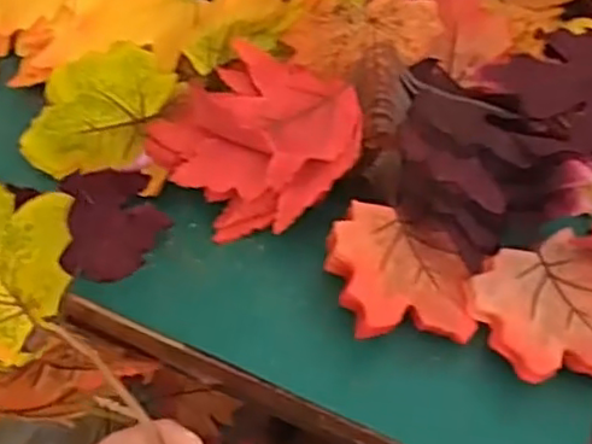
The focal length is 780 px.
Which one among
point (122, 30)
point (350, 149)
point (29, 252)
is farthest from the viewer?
point (122, 30)

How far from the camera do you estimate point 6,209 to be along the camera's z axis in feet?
1.131

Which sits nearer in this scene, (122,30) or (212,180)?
(212,180)

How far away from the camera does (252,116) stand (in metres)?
0.412

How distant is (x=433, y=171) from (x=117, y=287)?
0.564ft

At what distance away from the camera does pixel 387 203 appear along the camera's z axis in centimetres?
41.3

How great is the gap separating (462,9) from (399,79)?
81mm

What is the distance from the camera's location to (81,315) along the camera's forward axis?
385mm

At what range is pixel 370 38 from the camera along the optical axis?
434 millimetres

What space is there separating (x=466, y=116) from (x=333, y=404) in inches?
6.42

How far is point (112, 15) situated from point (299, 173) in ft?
0.505

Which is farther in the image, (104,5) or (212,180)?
(104,5)

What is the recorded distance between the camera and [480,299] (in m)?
0.391

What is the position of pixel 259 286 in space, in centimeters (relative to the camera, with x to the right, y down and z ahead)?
(-1.8, 3.3, 39.6)

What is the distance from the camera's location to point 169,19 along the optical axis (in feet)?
1.511

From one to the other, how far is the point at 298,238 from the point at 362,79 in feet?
0.298

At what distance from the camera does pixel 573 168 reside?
38.6cm

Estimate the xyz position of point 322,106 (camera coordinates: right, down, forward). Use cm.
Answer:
(1.4, -6.1, 41.5)

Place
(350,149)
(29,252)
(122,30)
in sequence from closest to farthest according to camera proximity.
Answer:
(29,252) < (350,149) < (122,30)

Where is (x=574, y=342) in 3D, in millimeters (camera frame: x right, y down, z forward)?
(135, 58, 381)

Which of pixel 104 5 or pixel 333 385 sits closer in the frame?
pixel 333 385

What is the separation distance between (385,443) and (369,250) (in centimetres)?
9.4

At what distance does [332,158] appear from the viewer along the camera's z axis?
40.2 centimetres
